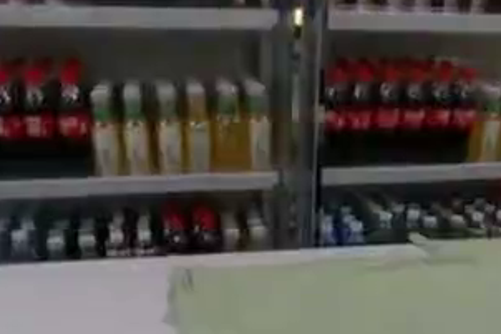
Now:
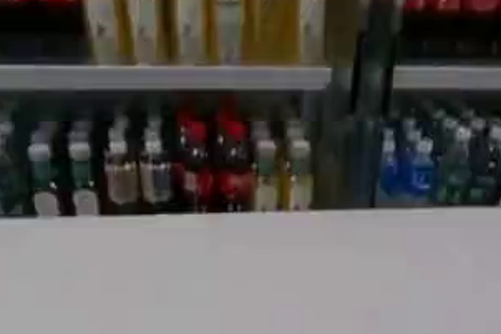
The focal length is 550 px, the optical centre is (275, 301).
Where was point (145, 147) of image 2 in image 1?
[137, 236]
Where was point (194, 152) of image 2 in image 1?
[176, 238]
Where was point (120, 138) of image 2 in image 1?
[118, 230]
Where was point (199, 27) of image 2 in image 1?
[177, 148]
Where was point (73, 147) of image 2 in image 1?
[82, 238]
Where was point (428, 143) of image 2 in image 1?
[359, 224]
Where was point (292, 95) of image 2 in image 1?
[253, 196]
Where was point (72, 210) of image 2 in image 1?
hidden
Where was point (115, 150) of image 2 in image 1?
[114, 239]
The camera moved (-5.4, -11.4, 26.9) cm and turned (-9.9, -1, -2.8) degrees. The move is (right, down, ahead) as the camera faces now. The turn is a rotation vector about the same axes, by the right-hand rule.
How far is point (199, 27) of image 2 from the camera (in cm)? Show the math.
Same point in image 1: (177, 148)
Lens distortion: small
With the camera's turn undone = (177, 148) rotated by (9.9, 1, 2.8) degrees = (191, 35)
Shift in x = 191 - 199 = -8 px, too small to triangulate
Estimated depth ≈ 95.7 cm
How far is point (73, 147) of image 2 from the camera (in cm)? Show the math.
Same point in image 1: (82, 238)
Lens distortion: small
With the camera's turn undone = (82, 238) rotated by (9.9, 1, 2.8) degrees = (92, 130)
Shift in x = 92 - 73 = 19 px
Pixels from centre = 92 - 275 = -183 px
Depth = (focal length × move right - pixels from centre × move ahead) / shift = (550 × (-5.4) - (-183) × 26.9) / 19 = (-2970 - (-4922.7)) / 19 = 1952.7 / 19 = 102.8 cm
